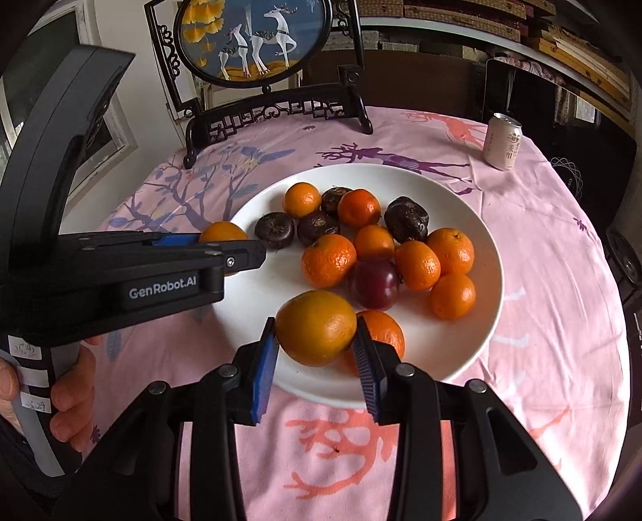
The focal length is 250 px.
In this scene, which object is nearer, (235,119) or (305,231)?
(305,231)

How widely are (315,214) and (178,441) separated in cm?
21.6

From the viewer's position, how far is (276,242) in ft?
0.748

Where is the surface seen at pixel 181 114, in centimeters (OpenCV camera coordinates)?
(-80.8, -87.1, 110.6)

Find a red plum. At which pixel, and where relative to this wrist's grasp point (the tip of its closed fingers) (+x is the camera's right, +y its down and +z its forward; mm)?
[374,283], offset (38, -21, 38)

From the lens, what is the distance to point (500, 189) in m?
0.262

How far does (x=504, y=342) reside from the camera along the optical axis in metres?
0.154

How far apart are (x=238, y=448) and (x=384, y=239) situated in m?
0.199

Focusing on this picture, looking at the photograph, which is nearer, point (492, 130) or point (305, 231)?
point (305, 231)

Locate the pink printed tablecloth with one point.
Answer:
[542,249]

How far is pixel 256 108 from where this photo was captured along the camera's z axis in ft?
1.424

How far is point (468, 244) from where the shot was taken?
0.175 metres

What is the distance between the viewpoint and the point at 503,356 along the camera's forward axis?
0.147m

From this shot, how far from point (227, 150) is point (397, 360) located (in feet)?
1.616

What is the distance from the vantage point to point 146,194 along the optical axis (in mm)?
399

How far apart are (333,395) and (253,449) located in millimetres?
78

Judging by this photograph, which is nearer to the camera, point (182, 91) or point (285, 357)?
point (285, 357)

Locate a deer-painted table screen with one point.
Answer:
[257, 40]

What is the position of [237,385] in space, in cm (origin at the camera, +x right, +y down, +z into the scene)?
(-2.6, 4.1, 7.1)

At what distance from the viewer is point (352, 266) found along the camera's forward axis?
0.185 metres
